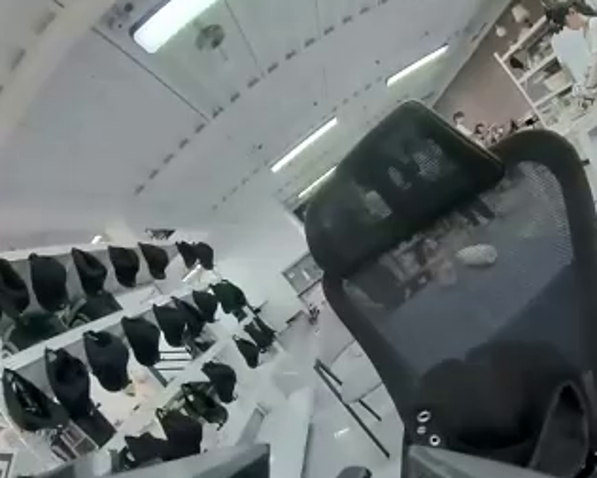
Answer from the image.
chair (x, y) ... <480, 290>
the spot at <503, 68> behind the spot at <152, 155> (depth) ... 1.04 m.
